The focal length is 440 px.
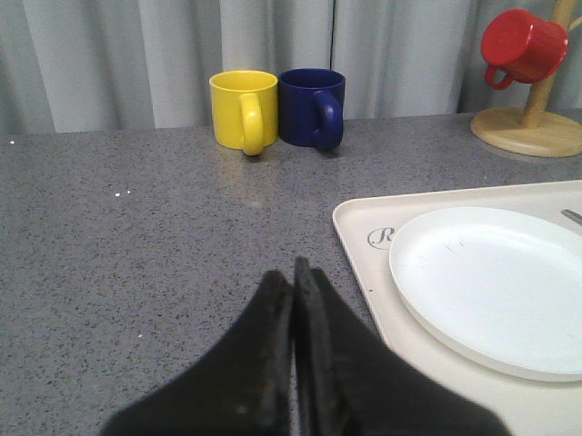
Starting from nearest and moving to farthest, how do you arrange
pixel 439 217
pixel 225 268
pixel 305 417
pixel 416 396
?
pixel 416 396, pixel 305 417, pixel 225 268, pixel 439 217

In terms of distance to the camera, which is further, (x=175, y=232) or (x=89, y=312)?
(x=175, y=232)

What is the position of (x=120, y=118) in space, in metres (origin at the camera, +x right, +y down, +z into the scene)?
(-0.252, -0.117, 0.660)

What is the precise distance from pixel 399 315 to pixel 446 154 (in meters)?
0.297

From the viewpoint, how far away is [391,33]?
0.636m

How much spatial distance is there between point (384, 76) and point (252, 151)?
25.6cm

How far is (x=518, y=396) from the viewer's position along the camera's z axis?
11.07 inches

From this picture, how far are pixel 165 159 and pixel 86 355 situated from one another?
0.978 ft

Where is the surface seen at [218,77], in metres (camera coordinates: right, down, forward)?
(-0.097, -0.160, 0.593)

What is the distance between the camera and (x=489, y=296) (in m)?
0.352

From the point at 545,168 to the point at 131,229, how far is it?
1.560 ft

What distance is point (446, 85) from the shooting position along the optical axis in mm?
663

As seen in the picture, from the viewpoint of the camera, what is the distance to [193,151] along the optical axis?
0.581m

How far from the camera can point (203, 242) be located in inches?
16.35

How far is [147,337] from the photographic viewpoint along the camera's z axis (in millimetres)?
320

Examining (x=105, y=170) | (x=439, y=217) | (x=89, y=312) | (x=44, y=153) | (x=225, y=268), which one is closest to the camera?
(x=89, y=312)

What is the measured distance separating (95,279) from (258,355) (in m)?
0.337

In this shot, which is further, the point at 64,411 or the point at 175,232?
the point at 175,232

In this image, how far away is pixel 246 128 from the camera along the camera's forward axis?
523 mm

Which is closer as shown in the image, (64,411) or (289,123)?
(64,411)

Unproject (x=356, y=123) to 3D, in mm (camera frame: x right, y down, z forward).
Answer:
(97, -111, 663)

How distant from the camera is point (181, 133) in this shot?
0.629 metres

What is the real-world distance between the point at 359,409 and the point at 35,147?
0.638 metres
